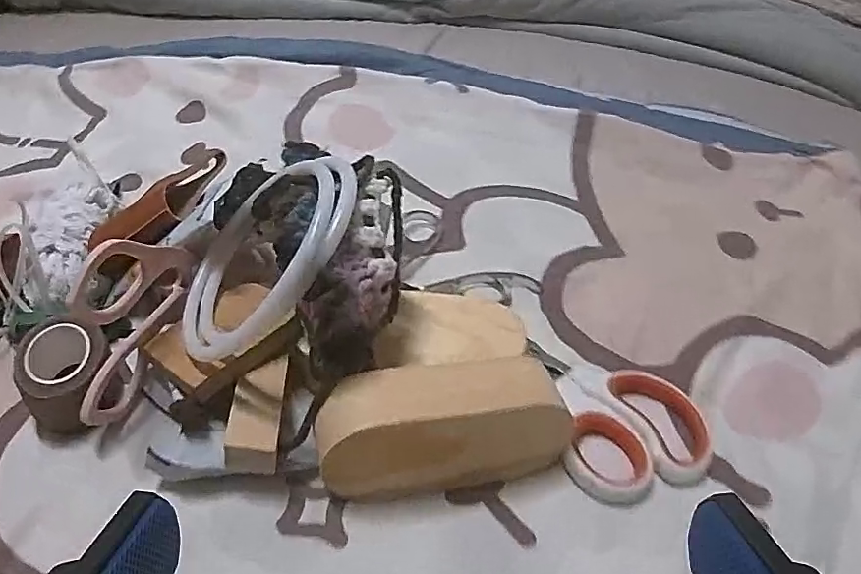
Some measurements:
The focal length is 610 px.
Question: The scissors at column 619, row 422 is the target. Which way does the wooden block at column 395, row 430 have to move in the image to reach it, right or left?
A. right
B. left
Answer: A.

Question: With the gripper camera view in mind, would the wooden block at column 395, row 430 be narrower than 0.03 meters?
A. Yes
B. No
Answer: B.

